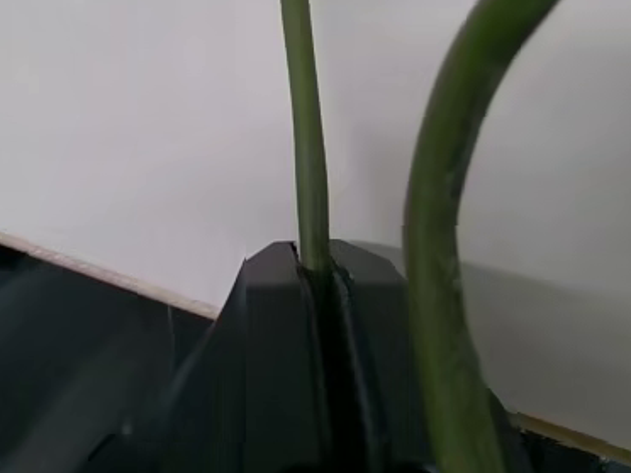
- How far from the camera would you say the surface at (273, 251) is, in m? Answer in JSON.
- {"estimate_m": 0.085}
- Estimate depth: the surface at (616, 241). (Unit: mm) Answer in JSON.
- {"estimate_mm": 99}
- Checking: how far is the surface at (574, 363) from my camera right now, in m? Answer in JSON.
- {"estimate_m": 0.100}
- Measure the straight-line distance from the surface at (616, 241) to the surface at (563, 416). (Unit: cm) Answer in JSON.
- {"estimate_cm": 2.6}
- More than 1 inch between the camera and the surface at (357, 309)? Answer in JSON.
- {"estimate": true}
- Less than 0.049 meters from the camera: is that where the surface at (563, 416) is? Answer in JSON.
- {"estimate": false}
